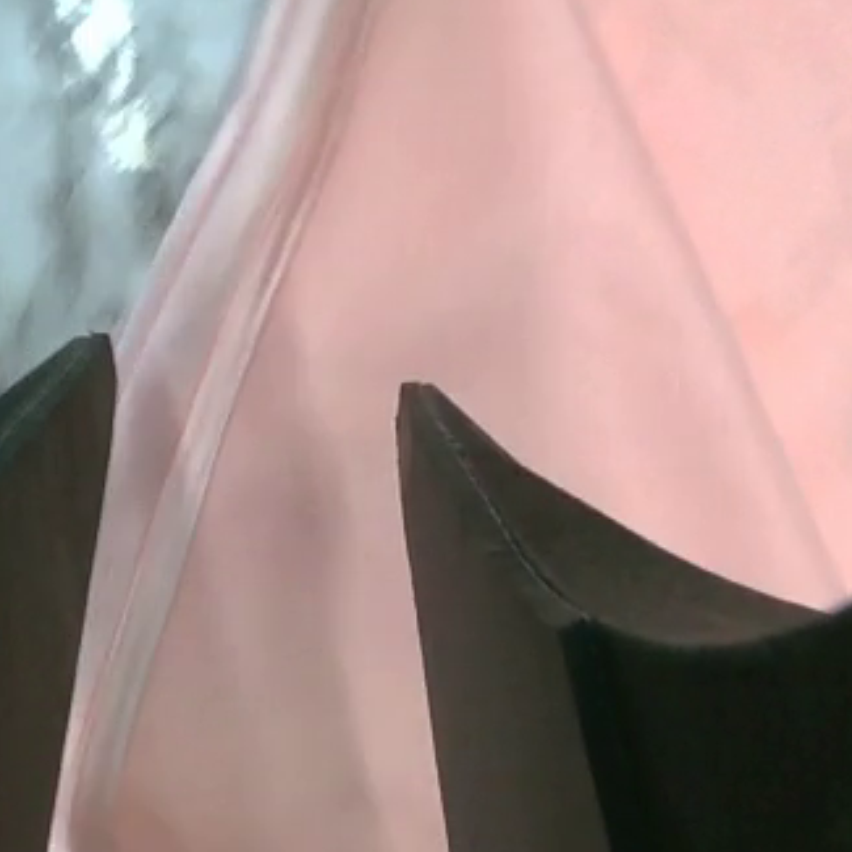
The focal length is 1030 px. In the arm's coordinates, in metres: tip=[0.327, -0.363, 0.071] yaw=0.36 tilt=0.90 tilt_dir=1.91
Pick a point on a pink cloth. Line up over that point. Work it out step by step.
Pink cloth: at (675, 124)
Going straight down, the gripper lands at: (250, 386)
Error right in the picture: about 0.082 m
Error up in the picture: about 0.049 m
Picture right, in the arm's axes = (cos(yaw), sin(yaw)) = (cos(0.36), sin(0.36)) = (0.936, 0.352)
Picture up, in the arm's axes = (-sin(yaw), cos(yaw)) = (-0.352, 0.936)
Move = error right * picture right + error up * picture up = 0.082 * (0.936, 0.352) + 0.049 * (-0.352, 0.936) = (0.060, 0.075) m
Target = tip + move = (0.327, -0.363) + (0.060, 0.075) = (0.387, -0.288) m
Distance to move = sqrt(0.060^2 + 0.075^2) = 0.096 m
Already lined up (within 0.02 m)? 0.096 >= 0.02, so no
